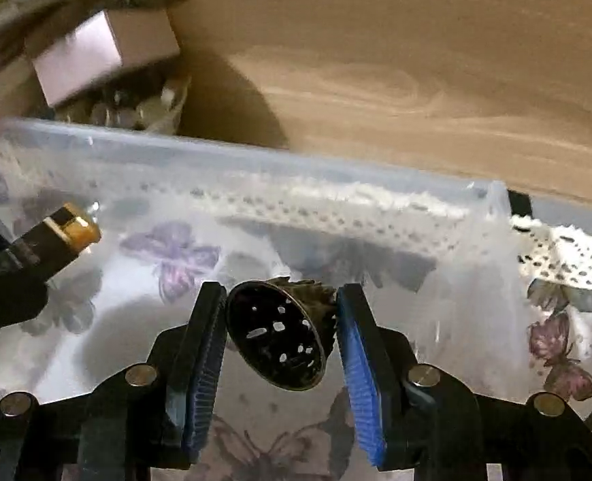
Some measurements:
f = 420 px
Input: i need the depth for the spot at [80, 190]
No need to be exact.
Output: 0.24 m.
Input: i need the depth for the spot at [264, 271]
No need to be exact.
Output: 0.22 m.
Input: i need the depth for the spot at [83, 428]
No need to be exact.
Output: 0.06 m.
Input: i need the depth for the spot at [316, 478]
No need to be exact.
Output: 0.15 m.
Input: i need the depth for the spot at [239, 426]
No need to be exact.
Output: 0.17 m.
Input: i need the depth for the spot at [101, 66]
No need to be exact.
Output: 0.21 m.
